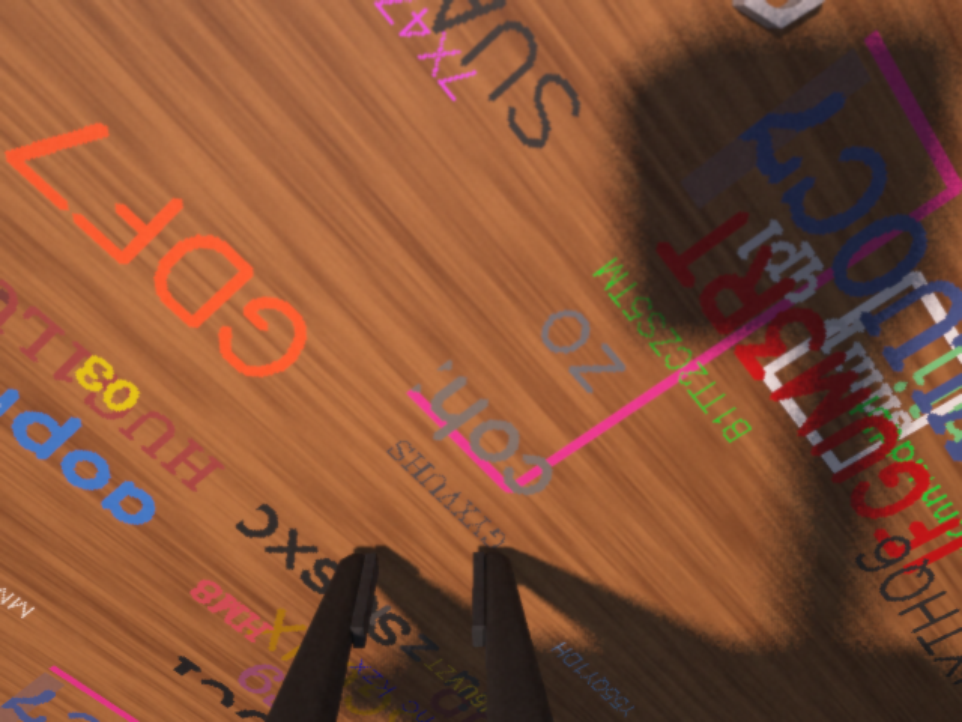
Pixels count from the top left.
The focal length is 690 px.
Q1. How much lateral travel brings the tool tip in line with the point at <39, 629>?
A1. 0.080 metres left

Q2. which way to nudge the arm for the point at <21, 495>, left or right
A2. left

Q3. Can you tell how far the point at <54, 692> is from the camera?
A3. 0.148 metres

